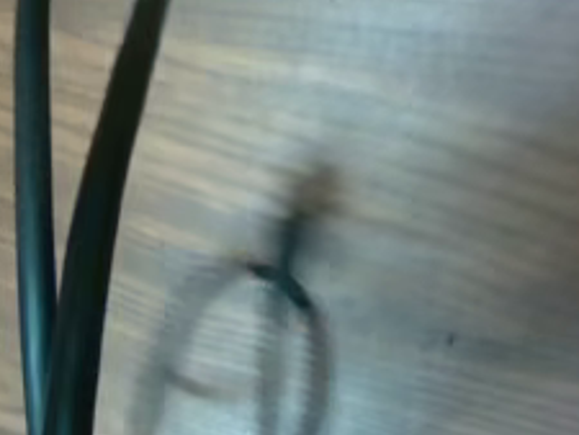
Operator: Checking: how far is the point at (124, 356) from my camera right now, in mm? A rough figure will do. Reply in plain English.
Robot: Around 325mm.
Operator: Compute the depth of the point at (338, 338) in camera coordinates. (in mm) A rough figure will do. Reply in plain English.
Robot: Roughly 299mm.
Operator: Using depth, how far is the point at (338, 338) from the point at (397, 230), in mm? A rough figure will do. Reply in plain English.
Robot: Around 44mm.
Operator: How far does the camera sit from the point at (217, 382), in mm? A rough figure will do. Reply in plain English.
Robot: The camera is 317mm from the point at (217, 382).
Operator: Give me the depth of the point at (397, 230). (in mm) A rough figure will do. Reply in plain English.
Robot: Maybe 285mm.
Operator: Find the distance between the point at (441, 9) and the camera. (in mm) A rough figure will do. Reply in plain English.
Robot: About 265mm.
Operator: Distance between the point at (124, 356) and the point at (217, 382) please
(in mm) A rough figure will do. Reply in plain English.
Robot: Best guess: 38mm.
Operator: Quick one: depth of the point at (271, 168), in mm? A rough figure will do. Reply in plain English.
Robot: Somewhere near 290mm.
